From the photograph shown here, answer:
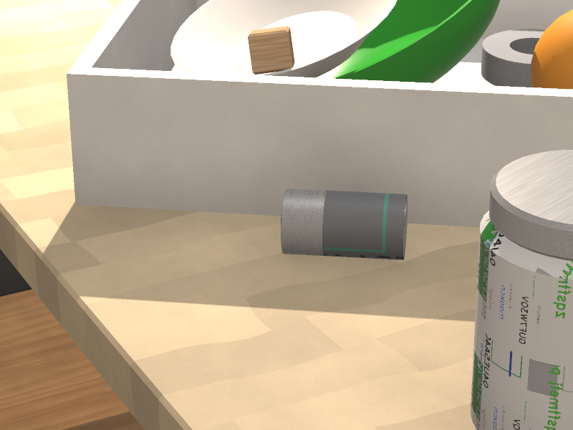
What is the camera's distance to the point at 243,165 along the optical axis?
0.841 m

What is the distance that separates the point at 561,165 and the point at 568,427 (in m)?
0.103

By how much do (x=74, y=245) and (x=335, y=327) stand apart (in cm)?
15.7

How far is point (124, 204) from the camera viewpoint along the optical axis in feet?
2.826

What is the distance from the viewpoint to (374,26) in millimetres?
906

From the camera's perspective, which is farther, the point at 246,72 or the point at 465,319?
the point at 246,72

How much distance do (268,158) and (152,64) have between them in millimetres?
178

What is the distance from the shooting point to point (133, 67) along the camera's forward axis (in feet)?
3.071

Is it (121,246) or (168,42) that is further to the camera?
(168,42)

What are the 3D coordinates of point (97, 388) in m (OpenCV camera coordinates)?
(-0.229, 0.211, 1.948)

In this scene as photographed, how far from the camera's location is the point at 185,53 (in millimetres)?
960

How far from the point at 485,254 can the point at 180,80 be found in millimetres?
258

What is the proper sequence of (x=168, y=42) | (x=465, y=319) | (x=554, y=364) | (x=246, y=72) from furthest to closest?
(x=168, y=42) > (x=246, y=72) > (x=465, y=319) > (x=554, y=364)

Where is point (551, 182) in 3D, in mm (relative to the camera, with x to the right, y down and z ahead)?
(103, -13, 622)

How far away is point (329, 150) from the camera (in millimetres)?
831

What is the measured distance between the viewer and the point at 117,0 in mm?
1184

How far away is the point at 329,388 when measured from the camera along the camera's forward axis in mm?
695
